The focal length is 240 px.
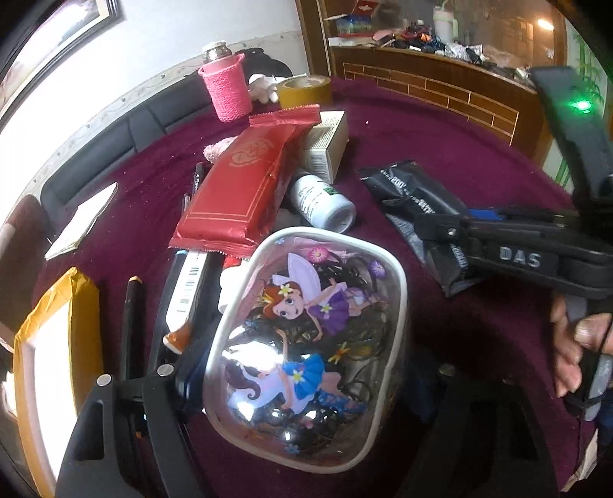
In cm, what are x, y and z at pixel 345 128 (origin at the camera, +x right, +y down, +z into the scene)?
(4.7, -15.6, 25.1)

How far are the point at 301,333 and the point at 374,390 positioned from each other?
35 millimetres

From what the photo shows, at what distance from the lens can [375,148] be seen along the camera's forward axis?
263mm

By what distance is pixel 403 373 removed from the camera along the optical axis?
7.7cm

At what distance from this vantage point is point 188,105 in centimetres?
101.5

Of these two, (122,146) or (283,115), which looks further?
(122,146)

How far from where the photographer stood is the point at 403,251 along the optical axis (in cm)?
16.9

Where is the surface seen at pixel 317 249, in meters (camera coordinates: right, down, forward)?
(0.005, -0.004, 0.103)

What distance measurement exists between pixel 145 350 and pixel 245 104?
464 mm

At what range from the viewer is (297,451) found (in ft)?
0.214

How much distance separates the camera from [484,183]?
20.3cm

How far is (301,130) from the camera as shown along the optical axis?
18.8cm

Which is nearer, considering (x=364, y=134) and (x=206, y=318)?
(x=206, y=318)

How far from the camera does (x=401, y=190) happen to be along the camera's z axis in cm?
16.3

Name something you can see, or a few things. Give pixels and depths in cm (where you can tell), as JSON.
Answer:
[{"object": "clear fairy-print pouch", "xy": [306, 340]}, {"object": "red foil packet", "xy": [245, 191], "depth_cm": 15.3}]

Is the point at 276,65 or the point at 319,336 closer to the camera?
the point at 319,336

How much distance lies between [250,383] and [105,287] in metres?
0.245

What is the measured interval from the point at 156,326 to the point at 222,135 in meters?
0.356
